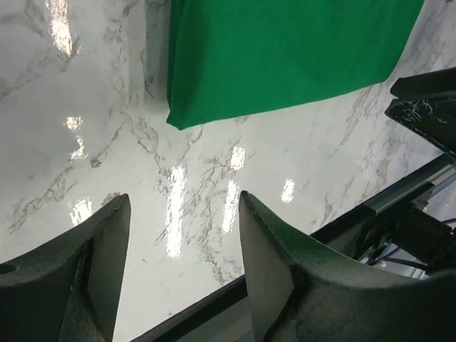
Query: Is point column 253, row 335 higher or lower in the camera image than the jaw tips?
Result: lower
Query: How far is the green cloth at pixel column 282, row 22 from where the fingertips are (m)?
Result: 0.100
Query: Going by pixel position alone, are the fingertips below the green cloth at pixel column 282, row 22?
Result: yes
